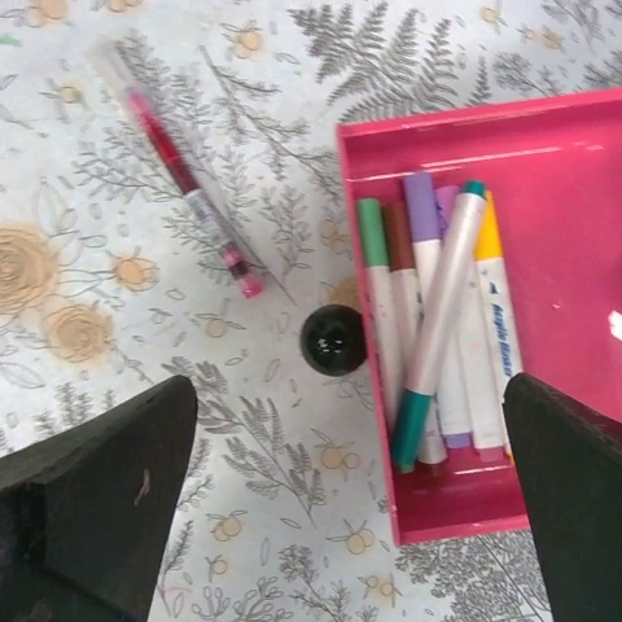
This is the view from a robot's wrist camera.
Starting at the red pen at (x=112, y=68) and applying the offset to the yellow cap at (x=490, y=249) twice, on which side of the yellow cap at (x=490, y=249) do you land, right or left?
right
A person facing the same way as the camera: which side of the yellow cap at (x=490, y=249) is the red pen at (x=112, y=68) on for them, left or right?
left
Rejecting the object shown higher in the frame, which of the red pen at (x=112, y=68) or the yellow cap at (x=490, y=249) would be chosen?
the yellow cap
